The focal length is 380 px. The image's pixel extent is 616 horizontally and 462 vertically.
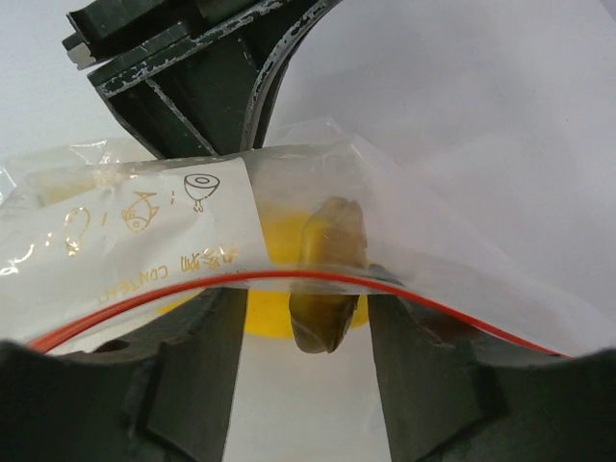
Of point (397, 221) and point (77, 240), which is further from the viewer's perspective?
point (397, 221)

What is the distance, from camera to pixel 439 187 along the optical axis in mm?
280

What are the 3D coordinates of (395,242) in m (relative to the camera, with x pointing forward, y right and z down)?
(0.259, 0.058, 0.008)

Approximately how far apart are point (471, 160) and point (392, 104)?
0.248 ft

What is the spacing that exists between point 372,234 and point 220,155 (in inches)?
5.09

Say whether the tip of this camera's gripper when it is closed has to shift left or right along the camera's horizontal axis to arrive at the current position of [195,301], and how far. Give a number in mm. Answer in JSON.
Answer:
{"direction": "left", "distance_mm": 30}

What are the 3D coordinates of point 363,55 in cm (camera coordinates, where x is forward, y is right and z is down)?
(30.5, 4.3, -14.3)

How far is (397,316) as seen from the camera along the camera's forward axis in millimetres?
98

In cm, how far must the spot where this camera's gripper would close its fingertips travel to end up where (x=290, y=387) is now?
10.8

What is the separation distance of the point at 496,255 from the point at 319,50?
0.21 metres

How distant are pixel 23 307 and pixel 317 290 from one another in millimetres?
105

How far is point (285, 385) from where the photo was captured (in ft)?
0.74

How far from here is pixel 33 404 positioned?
0.115 ft

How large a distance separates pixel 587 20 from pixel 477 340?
1.412 ft

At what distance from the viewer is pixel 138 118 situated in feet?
0.51

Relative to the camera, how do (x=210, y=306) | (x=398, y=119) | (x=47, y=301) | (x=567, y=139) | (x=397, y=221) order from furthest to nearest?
(x=567, y=139)
(x=398, y=119)
(x=397, y=221)
(x=47, y=301)
(x=210, y=306)

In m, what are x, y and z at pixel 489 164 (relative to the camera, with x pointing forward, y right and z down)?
(0.294, 0.140, -0.052)

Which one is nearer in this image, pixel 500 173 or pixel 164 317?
pixel 164 317

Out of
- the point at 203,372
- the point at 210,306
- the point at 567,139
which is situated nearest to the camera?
the point at 203,372

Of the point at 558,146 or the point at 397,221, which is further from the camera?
the point at 558,146

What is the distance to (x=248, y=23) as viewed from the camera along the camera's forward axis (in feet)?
0.42

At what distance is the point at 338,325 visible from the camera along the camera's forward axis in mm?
142

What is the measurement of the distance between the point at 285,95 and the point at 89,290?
203 mm

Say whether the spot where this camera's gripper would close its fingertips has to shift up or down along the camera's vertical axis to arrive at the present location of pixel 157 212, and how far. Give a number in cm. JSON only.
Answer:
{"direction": "up", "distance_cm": 2.3}

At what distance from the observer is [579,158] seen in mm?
311

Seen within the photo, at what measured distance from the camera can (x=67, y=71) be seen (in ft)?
0.86

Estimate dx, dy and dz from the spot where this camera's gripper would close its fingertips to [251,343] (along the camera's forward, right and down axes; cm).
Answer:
(7.9, -3.4, 5.1)
